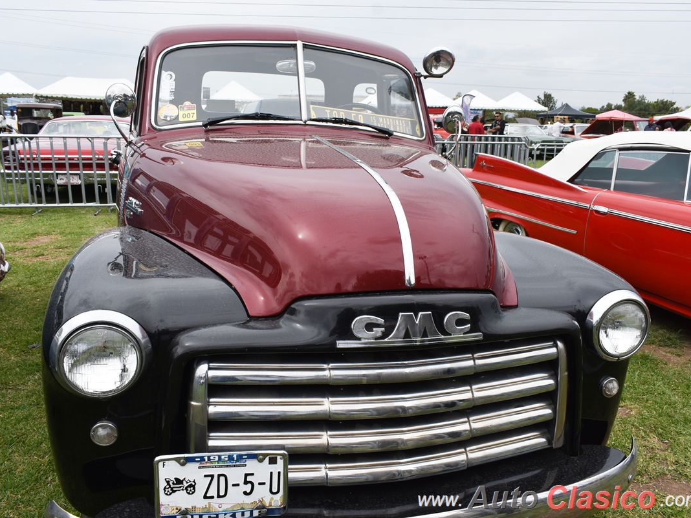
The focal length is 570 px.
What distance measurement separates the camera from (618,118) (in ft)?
87.7

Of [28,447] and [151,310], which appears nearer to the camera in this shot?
[151,310]

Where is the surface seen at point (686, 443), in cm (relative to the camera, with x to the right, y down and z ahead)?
(176, 96, 295)

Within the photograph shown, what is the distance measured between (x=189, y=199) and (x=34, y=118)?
76.5ft

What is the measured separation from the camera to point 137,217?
97.9 inches

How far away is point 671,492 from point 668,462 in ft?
0.78

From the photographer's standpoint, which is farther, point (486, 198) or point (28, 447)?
point (486, 198)

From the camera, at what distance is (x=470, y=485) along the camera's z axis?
1772 mm

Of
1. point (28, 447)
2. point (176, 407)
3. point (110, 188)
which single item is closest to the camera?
point (176, 407)

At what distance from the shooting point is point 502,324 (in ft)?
5.90

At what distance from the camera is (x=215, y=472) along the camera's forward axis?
155 centimetres

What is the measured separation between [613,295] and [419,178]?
2.65 ft

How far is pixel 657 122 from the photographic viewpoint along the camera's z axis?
23.1 m

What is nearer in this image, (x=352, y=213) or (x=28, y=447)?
(x=352, y=213)

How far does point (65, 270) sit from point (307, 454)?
37.6 inches

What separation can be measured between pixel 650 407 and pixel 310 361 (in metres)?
2.58

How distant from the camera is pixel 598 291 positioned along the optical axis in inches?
79.7

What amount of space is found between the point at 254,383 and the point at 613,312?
4.17 feet

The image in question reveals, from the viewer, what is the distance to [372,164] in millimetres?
2249

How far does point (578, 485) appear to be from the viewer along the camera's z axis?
1.79 metres

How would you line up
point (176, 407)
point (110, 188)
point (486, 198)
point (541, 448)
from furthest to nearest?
1. point (110, 188)
2. point (486, 198)
3. point (541, 448)
4. point (176, 407)

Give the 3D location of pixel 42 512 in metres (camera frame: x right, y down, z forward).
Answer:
(-1.21, 1.01, 2.29)

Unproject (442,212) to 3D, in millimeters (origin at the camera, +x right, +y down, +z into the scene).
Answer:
(328, -158, 1942)
